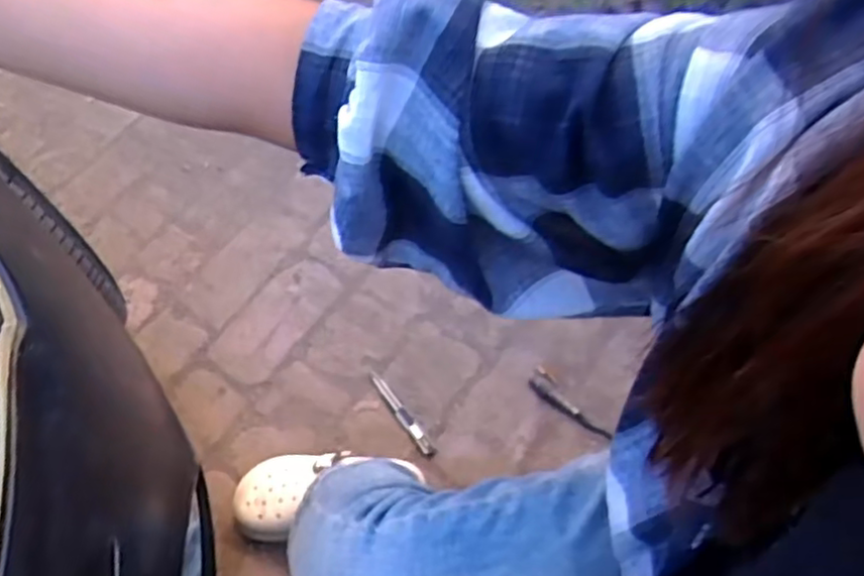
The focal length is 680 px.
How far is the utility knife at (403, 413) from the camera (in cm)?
97.1
